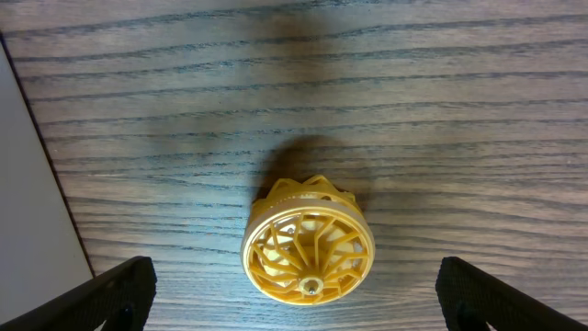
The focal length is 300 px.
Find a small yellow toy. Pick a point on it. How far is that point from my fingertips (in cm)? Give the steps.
Where the fingertips would meet: pixel (290, 273), depth ≈ 9.5 cm
Small yellow toy: pixel (307, 246), depth ≈ 10.9 cm
Forward = object depth - fingertip depth = 10.9 - 9.5 = 1.4 cm
Right of the fingertips ≈ 0.6 cm
Down from the fingertips ≈ -0.5 cm
Total distance = √(forward² + right² + down²) = √(1.4² + 0.6² + (-0.5)²) = 1.6 cm
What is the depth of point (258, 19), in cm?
10.1
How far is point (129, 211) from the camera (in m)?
0.13
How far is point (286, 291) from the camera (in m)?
0.12
